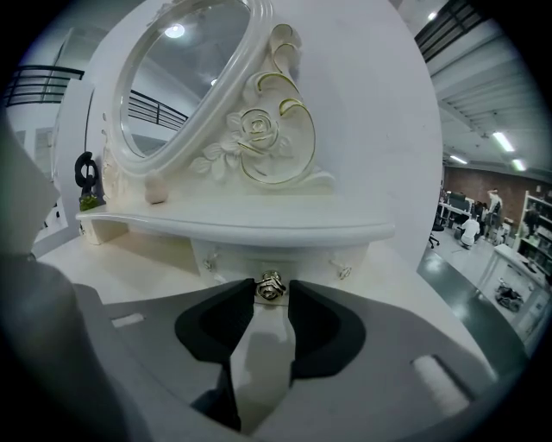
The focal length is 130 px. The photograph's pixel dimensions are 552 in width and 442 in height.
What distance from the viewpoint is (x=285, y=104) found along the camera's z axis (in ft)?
0.512

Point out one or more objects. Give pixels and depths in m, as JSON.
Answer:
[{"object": "small drawer", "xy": [276, 258], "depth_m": 0.105}, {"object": "metal rose-shaped knob", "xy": [269, 287], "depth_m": 0.102}]

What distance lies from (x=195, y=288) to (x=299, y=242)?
14.6 cm

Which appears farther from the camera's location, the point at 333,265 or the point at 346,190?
the point at 346,190

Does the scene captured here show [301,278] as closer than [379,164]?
Yes

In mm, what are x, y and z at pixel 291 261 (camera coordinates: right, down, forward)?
(14, 36, 105)

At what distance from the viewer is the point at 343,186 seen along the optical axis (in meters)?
0.197

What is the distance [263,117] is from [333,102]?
11.5cm

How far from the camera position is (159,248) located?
207 mm

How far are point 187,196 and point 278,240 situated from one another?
23.0 centimetres

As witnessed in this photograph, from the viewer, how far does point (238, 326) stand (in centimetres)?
7.4

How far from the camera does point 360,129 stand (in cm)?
16.6

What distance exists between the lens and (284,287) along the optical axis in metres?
0.103

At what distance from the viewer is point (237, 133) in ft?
0.575

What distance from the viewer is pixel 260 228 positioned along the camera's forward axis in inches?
3.04

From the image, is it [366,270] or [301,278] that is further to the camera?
[366,270]

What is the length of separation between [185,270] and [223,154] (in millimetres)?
188

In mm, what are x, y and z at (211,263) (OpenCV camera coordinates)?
(-64, 46, 119)
